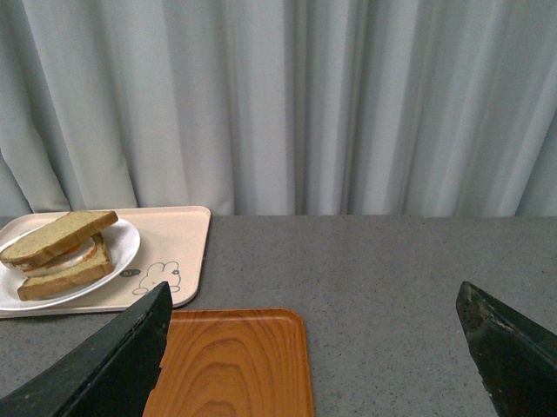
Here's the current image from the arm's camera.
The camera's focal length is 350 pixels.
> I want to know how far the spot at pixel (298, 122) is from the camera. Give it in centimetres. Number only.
62.8
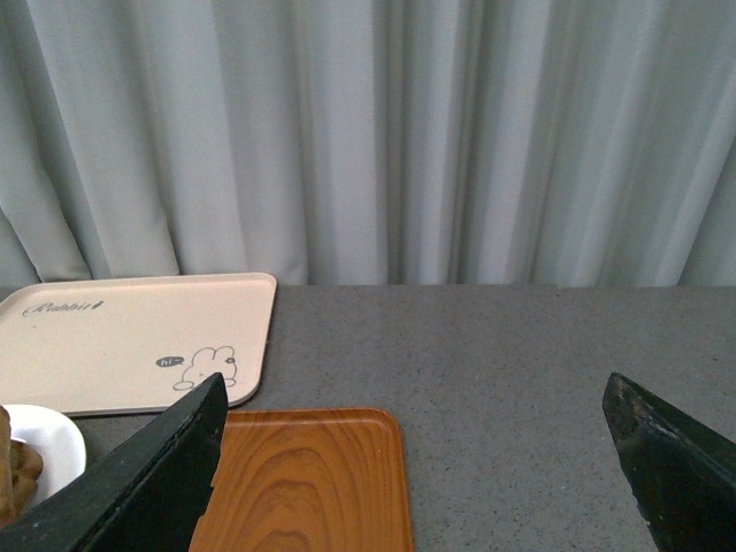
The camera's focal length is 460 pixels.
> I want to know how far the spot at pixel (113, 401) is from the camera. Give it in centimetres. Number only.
48.4
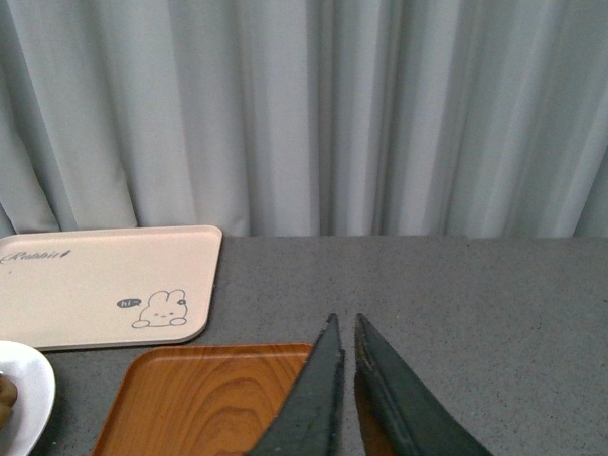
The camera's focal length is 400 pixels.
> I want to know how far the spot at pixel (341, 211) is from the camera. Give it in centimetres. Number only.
70.5
